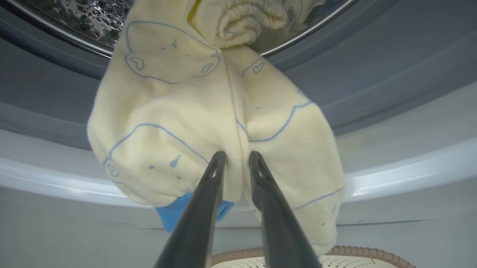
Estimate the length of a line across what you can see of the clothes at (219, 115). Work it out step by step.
True size ~ 12.8 cm
Opposite edges: (96, 96), (332, 133)
Apparent size = sqrt((332 - 96)**2 + (133 - 96)**2) = 239 px
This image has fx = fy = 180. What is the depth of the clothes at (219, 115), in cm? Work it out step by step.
Depth = focal length * true size / apparent size = 180 * 12.8 / 239 = 9.6 cm
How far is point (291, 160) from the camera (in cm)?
10.0
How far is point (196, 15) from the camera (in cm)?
12.9
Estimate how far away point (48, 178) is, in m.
0.156
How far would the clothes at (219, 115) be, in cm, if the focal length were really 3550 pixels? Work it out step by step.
Depth = focal length * true size / apparent size = 3550 * 12.8 / 239 = 190.1 cm
